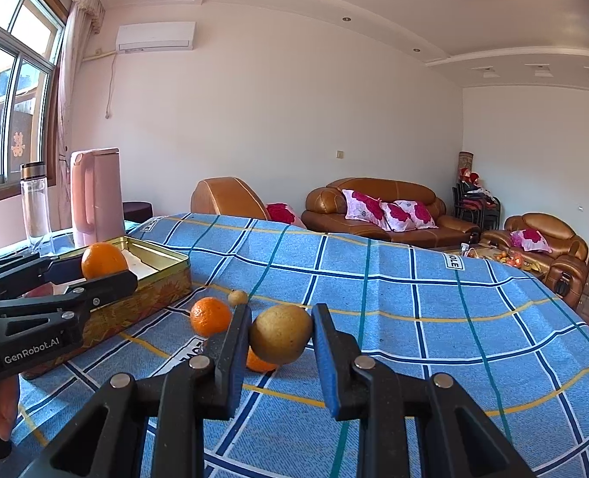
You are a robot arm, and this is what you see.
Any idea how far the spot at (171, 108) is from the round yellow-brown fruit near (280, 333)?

Approximately 269.3 cm

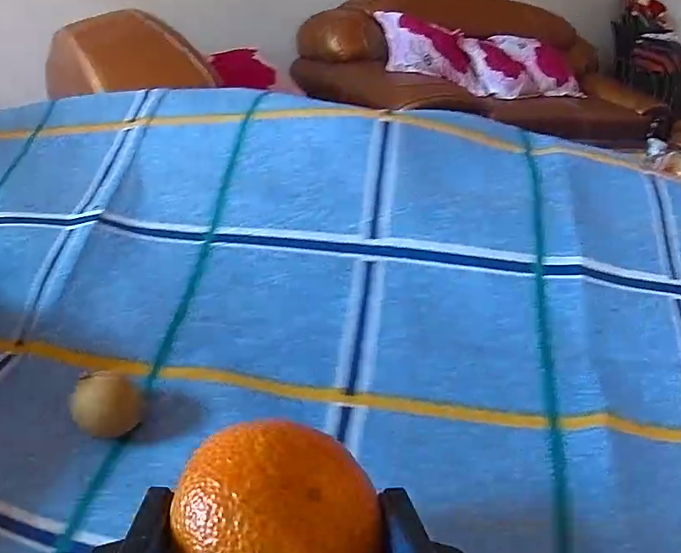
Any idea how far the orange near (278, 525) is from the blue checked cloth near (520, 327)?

Approximately 15.5 cm

